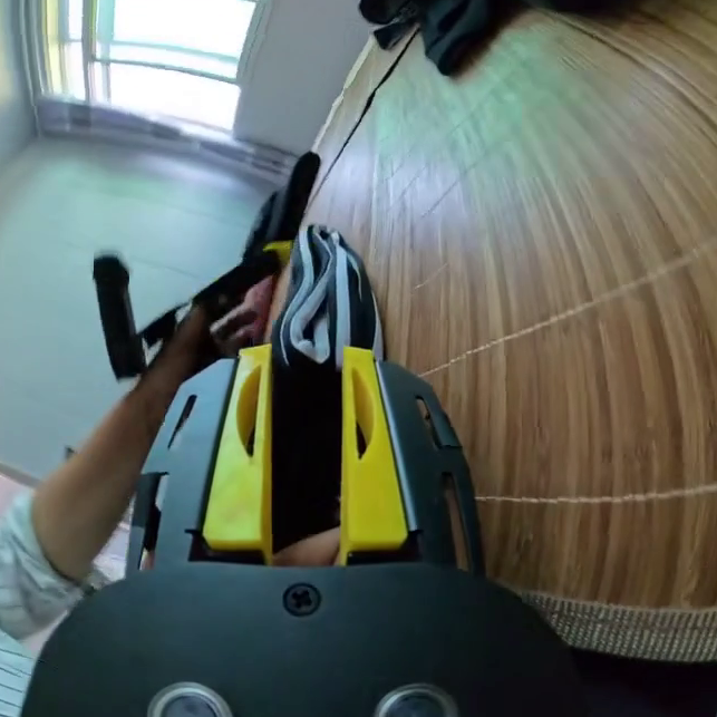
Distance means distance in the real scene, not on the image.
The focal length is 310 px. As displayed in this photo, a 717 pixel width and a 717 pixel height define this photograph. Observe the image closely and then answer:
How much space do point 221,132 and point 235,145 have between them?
223mm

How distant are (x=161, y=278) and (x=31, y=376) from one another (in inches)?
49.90

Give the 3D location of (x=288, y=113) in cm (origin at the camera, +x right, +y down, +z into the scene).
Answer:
(-49.3, -202.6, 207.4)

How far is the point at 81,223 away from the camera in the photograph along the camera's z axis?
1.733 metres

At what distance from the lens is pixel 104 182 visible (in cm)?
185.5

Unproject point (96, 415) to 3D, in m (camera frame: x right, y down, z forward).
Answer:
(-1.801, 0.398, 1.646)

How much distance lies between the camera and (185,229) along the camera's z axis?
2.194m

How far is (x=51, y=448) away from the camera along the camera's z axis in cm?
143.5

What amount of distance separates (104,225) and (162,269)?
672 mm

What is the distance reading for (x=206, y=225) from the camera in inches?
90.52

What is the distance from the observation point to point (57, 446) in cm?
146.1

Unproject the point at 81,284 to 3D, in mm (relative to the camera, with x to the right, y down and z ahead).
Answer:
(-2042, -578, 1702)

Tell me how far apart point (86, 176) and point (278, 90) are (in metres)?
1.830

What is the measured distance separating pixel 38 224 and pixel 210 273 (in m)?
1.638

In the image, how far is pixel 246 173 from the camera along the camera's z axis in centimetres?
255.5

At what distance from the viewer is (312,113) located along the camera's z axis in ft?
6.805

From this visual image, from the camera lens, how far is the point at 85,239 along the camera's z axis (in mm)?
1743

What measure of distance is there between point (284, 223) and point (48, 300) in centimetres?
204.3
